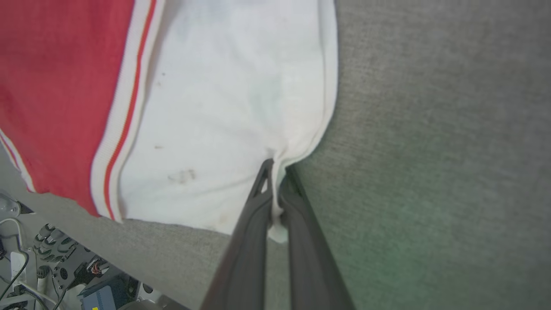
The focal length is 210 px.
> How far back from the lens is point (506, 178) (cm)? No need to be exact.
7
